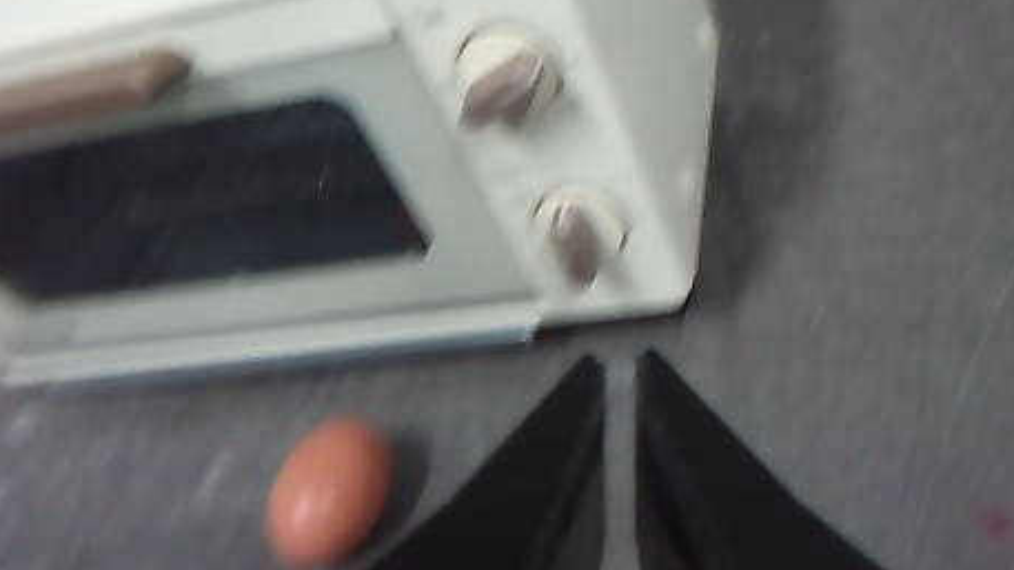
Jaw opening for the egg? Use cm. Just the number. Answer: 4.4
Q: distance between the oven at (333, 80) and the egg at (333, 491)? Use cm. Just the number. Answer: 15.5
